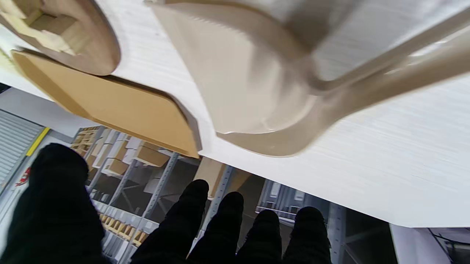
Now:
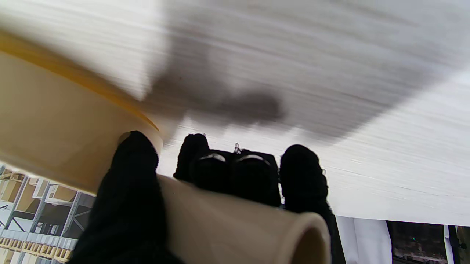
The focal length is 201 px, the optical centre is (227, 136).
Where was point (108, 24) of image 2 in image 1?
out of view
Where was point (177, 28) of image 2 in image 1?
out of view
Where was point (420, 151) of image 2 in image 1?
out of view
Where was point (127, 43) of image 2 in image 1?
out of view
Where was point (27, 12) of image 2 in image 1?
out of view
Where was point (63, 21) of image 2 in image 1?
out of view
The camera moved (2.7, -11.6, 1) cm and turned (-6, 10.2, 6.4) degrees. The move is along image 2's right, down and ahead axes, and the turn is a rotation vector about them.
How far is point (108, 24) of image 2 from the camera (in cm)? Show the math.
In image 1: out of view, so can't triangulate
Estimated depth ≈ 7.1 cm
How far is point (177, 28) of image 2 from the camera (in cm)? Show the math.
In image 1: out of view, so can't triangulate
Estimated depth ≈ 6.6 cm
